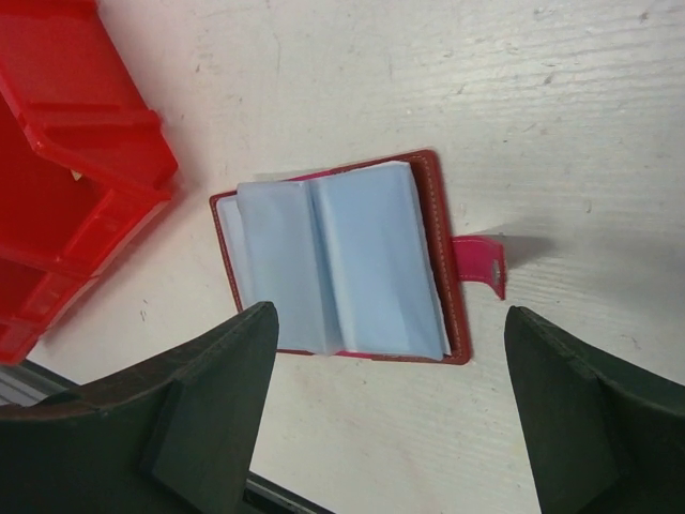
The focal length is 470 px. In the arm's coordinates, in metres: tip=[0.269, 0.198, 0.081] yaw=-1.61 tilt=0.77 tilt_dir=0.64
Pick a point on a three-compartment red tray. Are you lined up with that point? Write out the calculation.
Three-compartment red tray: at (60, 202)
Where the gripper would land if it went straight down: (474, 256)
Offset right in the picture: about -0.308 m
Offset up in the picture: about -0.002 m
Picture right, in the arm's axes = (cos(yaw), sin(yaw)) = (cos(-1.61), sin(-1.61)) = (-0.039, -0.999)
Picture up, in the arm's axes = (-sin(yaw), cos(yaw)) = (0.999, -0.039)
Move = offset right * picture right + offset up * picture up = -0.308 * (-0.039, -0.999) + (-0.002) * (0.999, -0.039) = (0.010, 0.308) m
Goal = tip + move = (0.269, 0.198) + (0.010, 0.308) = (0.279, 0.506) m
Length of the move = sqrt(0.010^2 + 0.308^2) = 0.308 m
Lined up (within 0.02 m)? 0.308 >= 0.02, so no
